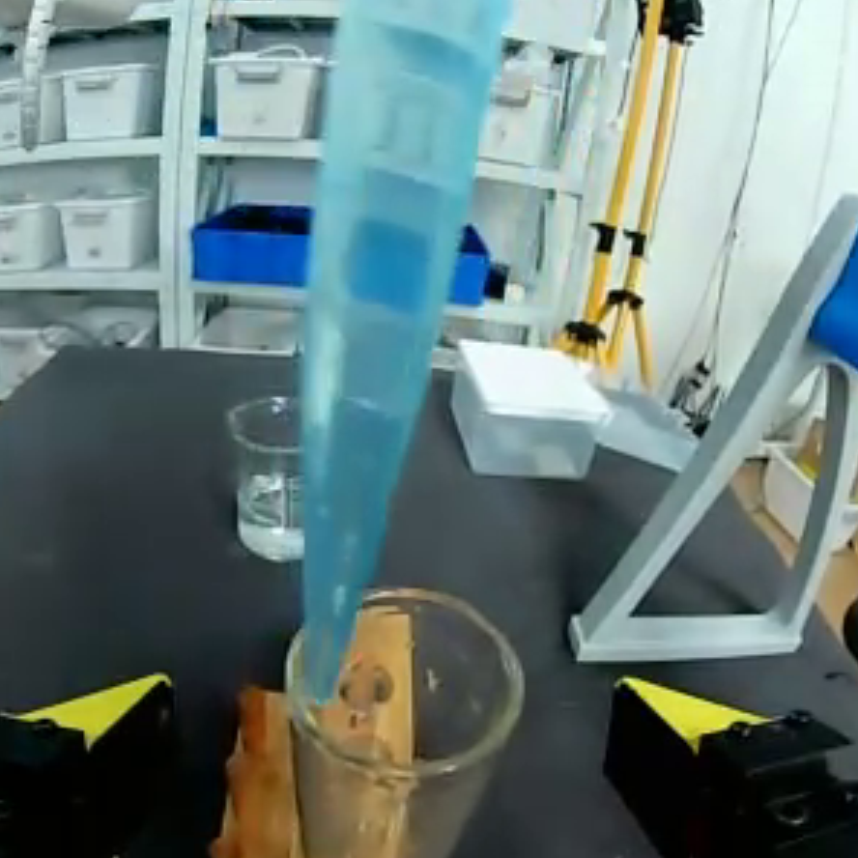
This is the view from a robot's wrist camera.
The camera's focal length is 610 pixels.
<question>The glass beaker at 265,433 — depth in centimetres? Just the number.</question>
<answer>36.2</answer>
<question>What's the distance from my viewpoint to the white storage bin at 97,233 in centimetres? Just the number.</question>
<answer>160.7</answer>
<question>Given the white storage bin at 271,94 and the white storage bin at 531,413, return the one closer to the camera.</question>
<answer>white storage bin at 531,413</answer>
